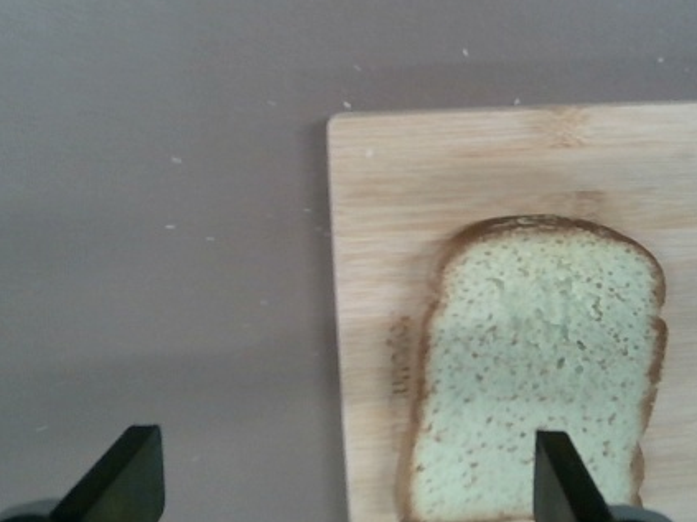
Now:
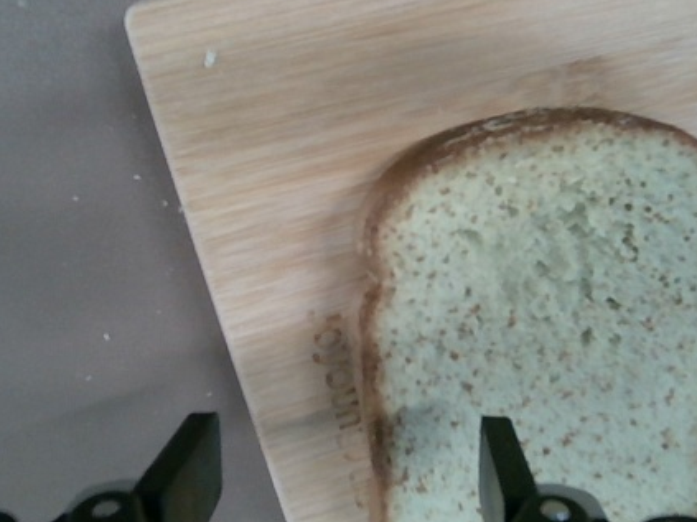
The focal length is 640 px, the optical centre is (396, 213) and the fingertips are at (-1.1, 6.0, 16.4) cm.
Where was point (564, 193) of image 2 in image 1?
[559, 269]
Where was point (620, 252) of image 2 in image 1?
[590, 313]
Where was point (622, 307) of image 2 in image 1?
[586, 348]
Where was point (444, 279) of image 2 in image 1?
[477, 305]
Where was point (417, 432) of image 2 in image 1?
[443, 399]
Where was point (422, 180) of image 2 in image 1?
[475, 244]
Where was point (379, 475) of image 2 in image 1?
[414, 422]
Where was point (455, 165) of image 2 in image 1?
[496, 239]
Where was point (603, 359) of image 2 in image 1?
[569, 381]
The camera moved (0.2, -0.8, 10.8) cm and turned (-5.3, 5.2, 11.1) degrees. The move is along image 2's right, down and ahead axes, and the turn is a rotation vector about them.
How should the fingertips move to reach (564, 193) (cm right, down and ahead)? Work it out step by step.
Same point in image 1: (559, 269)
Lens distortion: small
Without the rotation = (559, 269) rotated by (5.3, -5.2, -11.1) degrees = (500, 183)
Disparity in x = 500 - 564 = -64 px
Pixels from centre = 500 - 396 = 104 px
Depth = (focal length * move right - pixels from centre * move ahead) / disparity = (640 * 0.2 - 104 * 10.8) / (-64) = (128 - 1123.2) / (-64) = -995.2 / (-64) = 15.6 cm
Right of the camera = (x - centre x) * depth / focal length = (564 - 396) * 15.6 / 640 = 4.1 cm
Down from the camera = (y - centre y) * depth / focal length = (193 - 213) * 15.6 / 640 = -0.5 cm
From the fingertips = (right, down, depth) - fingertips = (4.1, -0.5, 15.6) - (-1.1, 6.0, 16.4) = (5.2, -6.5, -0.8) cm
If I closed now, would that point be between the fingertips? no
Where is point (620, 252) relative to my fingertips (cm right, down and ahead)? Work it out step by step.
Same point in image 1: (590, 313)
Lens distortion: small
Without the rotation = (590, 313) rotated by (5.3, -5.2, -11.1) degrees = (537, 219)
Disparity in x = 537 - 620 = -83 px
Pixels from centre = 537 - 396 = 141 px
Depth = (focal length * move right - pixels from centre * move ahead) / disparity = (640 * 0.2 - 141 * 10.8) / (-83) = (128 - 1522.8) / (-83) = -1394.8 / (-83) = 16.8 cm
Right of the camera = (x - centre x) * depth / focal length = (620 - 396) * 16.8 / 640 = 5.9 cm
Down from the camera = (y - centre y) * depth / focal length = (252 - 213) * 16.8 / 640 = 1.0 cm
From the fingertips = (right, down, depth) - fingertips = (5.9, 1.0, 16.8) - (-1.1, 6.0, 16.4) = (7.0, -5.0, 0.4) cm
If I closed now, would that point be between the fingertips? no
